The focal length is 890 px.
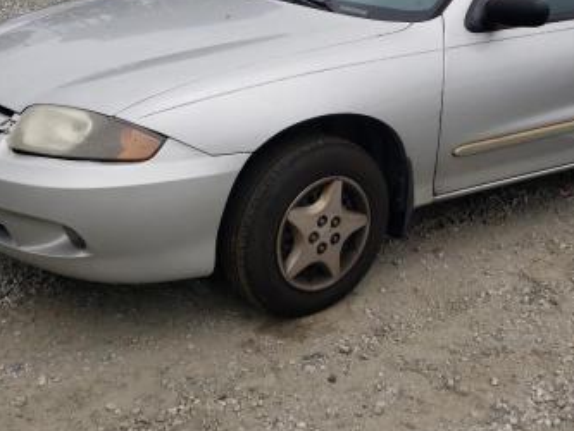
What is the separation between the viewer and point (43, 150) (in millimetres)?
2908

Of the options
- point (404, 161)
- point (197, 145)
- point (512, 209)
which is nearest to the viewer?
point (197, 145)

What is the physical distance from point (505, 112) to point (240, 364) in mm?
1489

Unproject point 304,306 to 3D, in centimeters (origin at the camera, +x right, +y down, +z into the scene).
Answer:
(7, 33, 333)

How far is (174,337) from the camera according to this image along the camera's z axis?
3271mm

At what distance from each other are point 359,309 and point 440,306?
326 mm

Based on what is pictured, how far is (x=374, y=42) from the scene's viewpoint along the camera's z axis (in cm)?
327

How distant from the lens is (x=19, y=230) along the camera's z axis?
118 inches

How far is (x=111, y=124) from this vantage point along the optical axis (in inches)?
113

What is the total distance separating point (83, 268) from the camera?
2982 millimetres

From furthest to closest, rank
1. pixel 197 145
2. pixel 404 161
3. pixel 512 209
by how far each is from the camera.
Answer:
pixel 512 209, pixel 404 161, pixel 197 145

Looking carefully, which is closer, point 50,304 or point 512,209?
point 50,304

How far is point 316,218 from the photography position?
321cm

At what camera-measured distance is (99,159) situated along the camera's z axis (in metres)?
2.86

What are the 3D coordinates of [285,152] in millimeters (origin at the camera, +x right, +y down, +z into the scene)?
(-5, -217, 3069)

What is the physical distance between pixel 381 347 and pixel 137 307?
3.08ft

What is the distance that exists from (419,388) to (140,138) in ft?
4.06

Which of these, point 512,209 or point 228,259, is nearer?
point 228,259

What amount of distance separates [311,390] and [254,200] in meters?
0.65

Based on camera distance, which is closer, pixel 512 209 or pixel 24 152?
pixel 24 152

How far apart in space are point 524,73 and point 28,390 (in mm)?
2230

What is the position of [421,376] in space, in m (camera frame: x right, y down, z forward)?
(0.46, 0.55, 3.07)

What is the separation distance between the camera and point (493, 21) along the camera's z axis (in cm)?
343
